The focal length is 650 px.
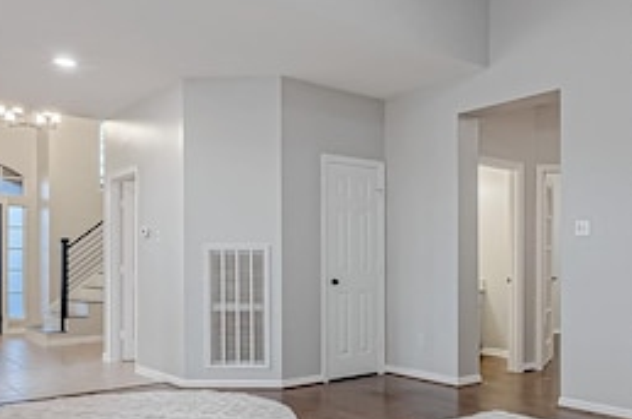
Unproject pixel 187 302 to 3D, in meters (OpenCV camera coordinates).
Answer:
(-1.12, 0.87, 6.05)

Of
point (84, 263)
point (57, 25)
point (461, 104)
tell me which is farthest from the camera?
point (84, 263)

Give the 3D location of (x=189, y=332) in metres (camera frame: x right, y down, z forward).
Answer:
(-1.10, 1.13, 6.01)

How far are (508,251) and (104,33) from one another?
4.49 meters

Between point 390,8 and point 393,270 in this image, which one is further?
point 393,270

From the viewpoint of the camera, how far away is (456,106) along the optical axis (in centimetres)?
597

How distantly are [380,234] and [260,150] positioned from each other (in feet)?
4.86

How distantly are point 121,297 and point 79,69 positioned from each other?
2.74 metres

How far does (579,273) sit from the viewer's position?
4743 mm

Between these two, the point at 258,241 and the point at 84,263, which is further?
the point at 84,263

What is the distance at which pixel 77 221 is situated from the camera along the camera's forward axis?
11.2 m

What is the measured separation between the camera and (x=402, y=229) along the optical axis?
21.3 feet

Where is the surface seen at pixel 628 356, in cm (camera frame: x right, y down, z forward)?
(225, 106, 437)

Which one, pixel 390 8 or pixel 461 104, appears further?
pixel 461 104

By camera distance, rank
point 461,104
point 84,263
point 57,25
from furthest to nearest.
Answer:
point 84,263 > point 461,104 > point 57,25

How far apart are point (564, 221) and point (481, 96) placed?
4.75ft

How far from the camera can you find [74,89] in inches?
260

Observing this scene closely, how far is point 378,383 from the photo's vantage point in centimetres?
587

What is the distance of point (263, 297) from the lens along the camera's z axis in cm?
597

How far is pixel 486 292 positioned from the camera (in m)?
7.64

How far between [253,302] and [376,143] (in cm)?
205

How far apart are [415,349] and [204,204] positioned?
2407mm

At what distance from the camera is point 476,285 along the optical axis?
19.6 ft
